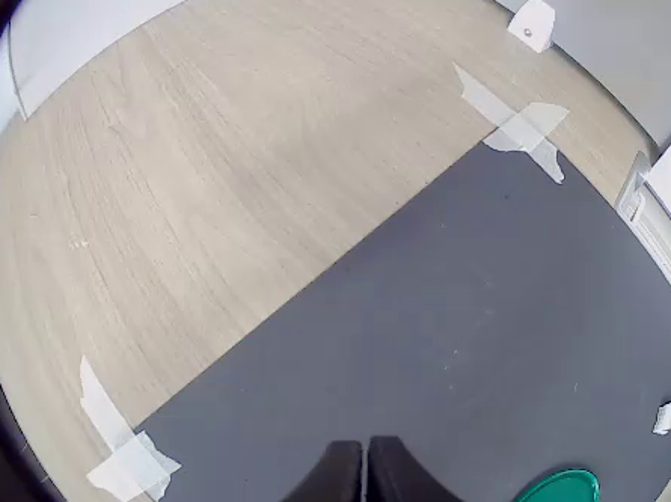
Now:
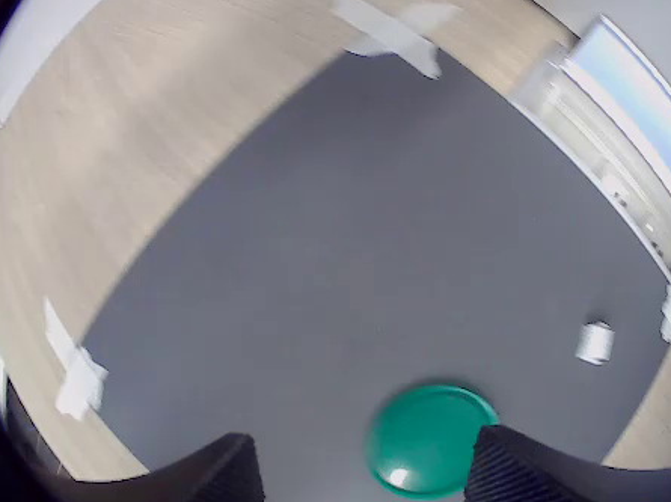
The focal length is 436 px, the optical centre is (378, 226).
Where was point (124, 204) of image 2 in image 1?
[219, 272]
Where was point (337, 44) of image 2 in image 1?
[472, 133]
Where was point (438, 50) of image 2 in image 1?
[558, 153]
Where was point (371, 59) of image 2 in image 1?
[504, 155]
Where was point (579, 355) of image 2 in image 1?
[655, 430]
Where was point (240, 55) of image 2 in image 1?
[369, 123]
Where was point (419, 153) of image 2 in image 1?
[553, 257]
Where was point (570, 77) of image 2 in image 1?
[649, 187]
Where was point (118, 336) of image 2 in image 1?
[200, 429]
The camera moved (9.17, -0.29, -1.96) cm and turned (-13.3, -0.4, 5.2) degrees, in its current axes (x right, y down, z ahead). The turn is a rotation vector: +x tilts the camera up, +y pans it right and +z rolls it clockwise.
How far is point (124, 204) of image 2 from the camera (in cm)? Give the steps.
In image 1: (219, 272)
Lens distortion: too large to triangulate
Depth by eye ≈ 24.5 cm
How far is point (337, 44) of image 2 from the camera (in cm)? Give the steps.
In image 1: (472, 133)
Lens distortion: too large to triangulate
Depth by eye ≈ 29.7 cm
